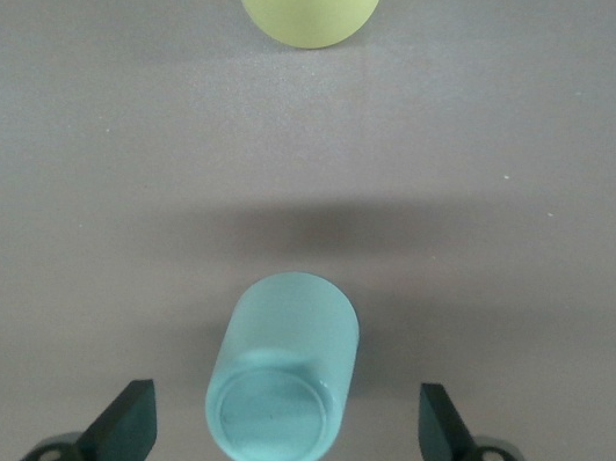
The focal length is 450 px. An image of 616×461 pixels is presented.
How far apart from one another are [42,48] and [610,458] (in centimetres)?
39.7

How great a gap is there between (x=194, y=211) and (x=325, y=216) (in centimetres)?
7.3

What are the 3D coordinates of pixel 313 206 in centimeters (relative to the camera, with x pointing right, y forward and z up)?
(0.3, 24.6, 1.3)

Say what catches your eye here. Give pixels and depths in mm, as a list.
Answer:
- upturned sage green plastic cup [283,386]: 177 mm

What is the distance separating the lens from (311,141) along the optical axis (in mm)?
240

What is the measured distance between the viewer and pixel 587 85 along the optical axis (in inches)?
8.81

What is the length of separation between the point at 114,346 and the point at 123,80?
0.154 meters

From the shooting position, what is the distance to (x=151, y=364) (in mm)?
270

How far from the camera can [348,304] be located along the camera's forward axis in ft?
0.820

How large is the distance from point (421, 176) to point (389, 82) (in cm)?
5.2

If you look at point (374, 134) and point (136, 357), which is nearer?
point (374, 134)

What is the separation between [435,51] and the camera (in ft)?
0.744

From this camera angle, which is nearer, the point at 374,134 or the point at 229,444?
the point at 229,444

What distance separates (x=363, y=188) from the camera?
0.242m

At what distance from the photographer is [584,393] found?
25.3 cm

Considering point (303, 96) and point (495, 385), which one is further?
point (495, 385)

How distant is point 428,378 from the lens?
25.9cm

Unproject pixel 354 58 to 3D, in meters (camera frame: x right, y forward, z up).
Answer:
(0.024, 0.231, 0.089)
